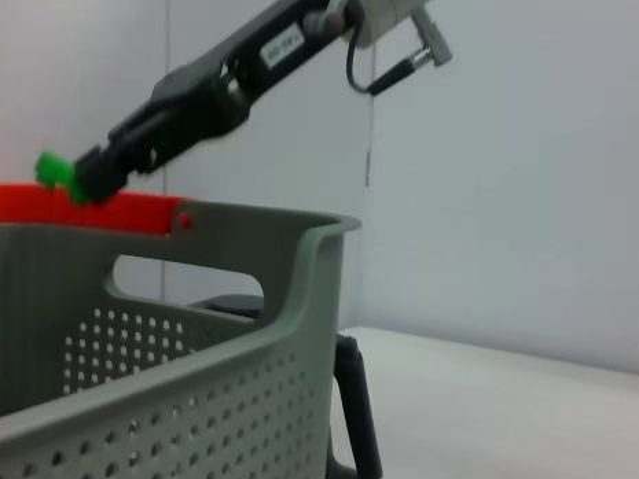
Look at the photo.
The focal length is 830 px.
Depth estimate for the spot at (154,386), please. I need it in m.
0.255 meters

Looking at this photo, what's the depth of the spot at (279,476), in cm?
35.2 centimeters

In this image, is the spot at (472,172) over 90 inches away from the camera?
no

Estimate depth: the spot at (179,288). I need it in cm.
69.5 centimeters

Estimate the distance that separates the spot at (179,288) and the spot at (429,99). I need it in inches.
15.7 inches

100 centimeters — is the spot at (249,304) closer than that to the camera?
yes

